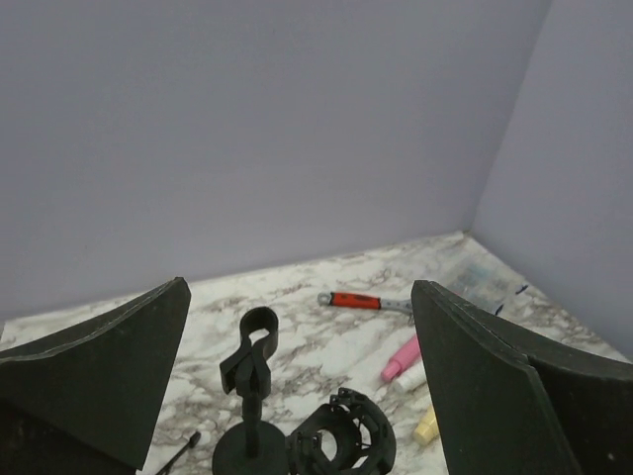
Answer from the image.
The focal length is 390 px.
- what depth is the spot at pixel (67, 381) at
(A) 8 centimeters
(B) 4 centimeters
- (A) 8 centimeters
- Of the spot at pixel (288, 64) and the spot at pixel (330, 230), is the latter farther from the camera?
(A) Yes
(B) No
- (A) Yes
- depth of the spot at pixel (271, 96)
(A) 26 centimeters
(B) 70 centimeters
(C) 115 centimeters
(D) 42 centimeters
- (B) 70 centimeters
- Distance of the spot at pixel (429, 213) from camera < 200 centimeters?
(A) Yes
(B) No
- (A) Yes
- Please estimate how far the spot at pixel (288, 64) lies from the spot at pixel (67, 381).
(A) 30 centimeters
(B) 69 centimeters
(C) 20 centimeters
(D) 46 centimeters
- (B) 69 centimeters
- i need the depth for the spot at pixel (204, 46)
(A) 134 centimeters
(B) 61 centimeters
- (B) 61 centimeters
